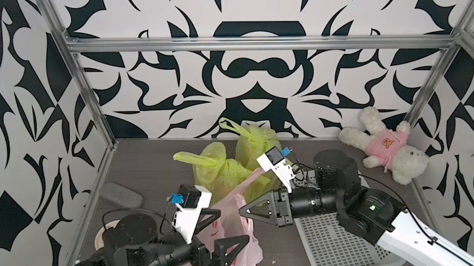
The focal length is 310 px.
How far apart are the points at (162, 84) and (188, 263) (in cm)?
75.9
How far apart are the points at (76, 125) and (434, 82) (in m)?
1.229
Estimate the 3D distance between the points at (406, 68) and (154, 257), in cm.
101.9
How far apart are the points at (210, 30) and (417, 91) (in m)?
0.765
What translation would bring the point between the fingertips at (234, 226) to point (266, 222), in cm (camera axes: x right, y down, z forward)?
6.0, -0.8, 0.4
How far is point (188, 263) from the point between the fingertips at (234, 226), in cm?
11.7
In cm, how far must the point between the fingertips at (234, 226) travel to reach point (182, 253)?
12.0
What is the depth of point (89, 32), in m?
0.947
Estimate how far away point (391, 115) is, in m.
1.186
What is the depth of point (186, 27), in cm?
92.7
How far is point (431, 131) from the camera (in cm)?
108.0
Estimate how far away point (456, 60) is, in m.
0.970
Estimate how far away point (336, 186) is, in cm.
52.0
